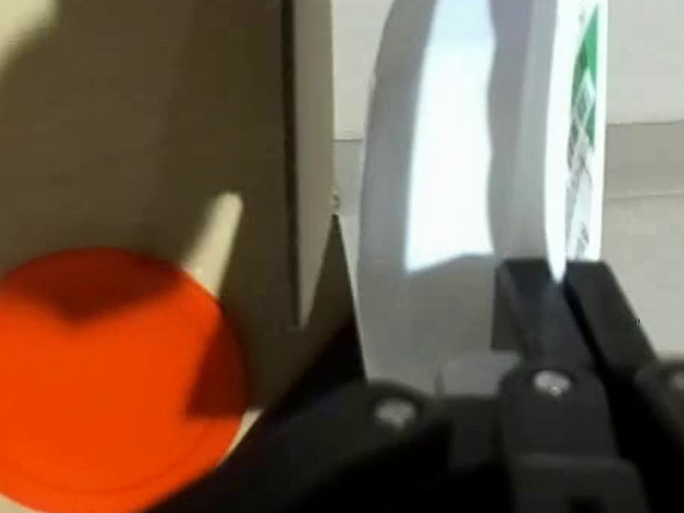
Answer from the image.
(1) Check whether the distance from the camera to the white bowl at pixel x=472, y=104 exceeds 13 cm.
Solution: yes
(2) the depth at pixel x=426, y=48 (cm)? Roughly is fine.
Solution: 17 cm
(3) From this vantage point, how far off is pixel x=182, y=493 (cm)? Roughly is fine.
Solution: 11 cm
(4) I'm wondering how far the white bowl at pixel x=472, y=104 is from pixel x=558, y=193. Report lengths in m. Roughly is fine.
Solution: 0.02 m
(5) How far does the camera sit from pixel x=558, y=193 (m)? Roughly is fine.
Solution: 0.17 m
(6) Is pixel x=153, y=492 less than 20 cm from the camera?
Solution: no
